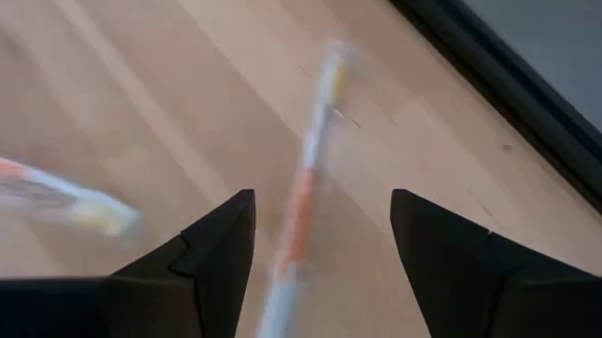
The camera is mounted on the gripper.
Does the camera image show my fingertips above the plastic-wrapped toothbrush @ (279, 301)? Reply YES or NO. YES.
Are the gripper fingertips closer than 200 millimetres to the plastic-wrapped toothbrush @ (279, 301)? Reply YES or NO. YES.
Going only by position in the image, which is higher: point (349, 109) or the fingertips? Point (349, 109).
